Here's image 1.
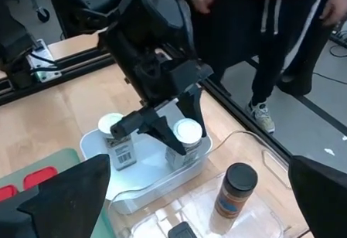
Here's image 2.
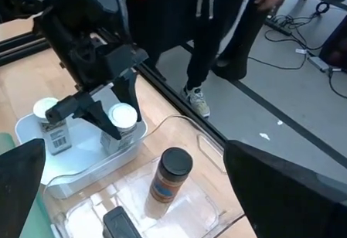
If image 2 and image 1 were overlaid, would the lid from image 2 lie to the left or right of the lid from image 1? Left
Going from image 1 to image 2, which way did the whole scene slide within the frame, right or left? Left
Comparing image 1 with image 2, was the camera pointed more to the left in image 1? Yes
